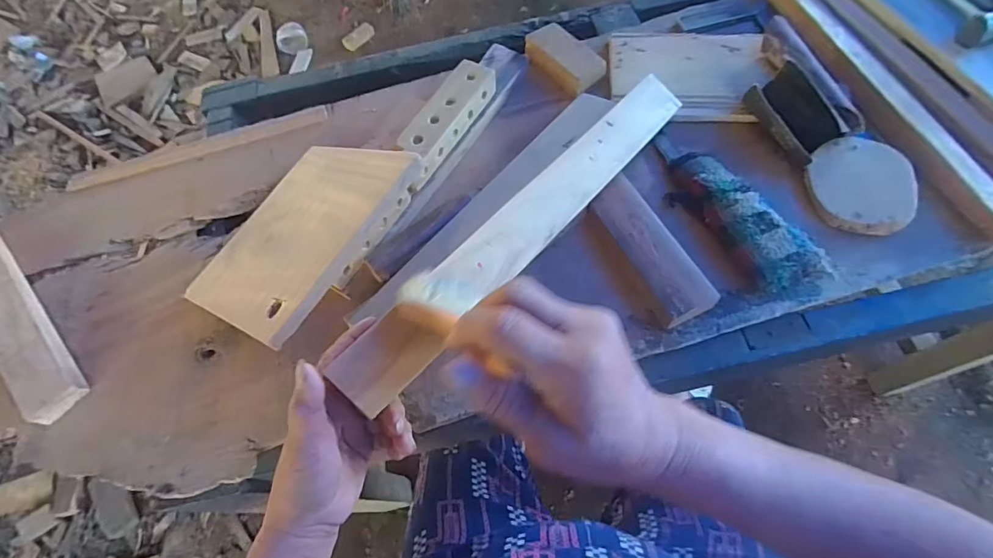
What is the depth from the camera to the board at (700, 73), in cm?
54.2
